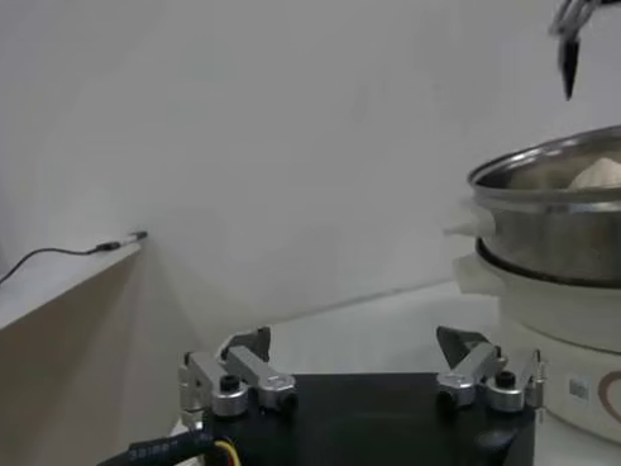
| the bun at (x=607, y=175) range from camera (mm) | 409 |
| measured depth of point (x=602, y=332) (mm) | 293 |
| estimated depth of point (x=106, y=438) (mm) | 843 |
